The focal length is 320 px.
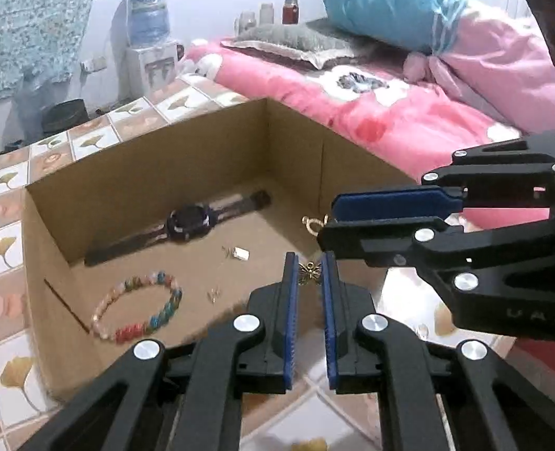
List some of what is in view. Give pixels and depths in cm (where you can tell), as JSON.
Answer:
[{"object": "water dispenser", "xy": [148, 27]}, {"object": "multicoloured bead bracelet", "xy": [140, 305]}, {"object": "dark wristwatch", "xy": [190, 218], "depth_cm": 35.2}, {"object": "blue pillow", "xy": [387, 1], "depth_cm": 64.7}, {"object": "pink quilt", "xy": [379, 101], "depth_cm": 50.1}, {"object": "open cardboard box", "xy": [47, 269], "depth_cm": 21.8}]

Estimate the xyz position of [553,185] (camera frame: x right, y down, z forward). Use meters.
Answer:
(0.115, -0.013, 0.098)

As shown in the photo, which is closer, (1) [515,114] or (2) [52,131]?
(1) [515,114]

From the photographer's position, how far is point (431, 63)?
634 mm

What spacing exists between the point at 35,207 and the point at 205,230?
19.0 cm

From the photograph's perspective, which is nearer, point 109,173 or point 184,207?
point 109,173

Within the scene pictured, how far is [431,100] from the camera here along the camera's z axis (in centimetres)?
53.9

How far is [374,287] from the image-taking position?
304 millimetres

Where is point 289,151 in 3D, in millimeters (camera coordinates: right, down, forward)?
(14, -87, 373)

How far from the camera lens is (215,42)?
0.77 m

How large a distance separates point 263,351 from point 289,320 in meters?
0.01

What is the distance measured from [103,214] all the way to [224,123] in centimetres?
17.2

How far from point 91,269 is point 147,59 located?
167.0 centimetres

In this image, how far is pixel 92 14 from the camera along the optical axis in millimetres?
1336

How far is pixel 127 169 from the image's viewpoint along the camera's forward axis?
0.31 metres

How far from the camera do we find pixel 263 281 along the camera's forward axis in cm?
31.0

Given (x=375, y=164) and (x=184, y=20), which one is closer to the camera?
(x=375, y=164)

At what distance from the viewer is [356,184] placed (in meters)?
0.30
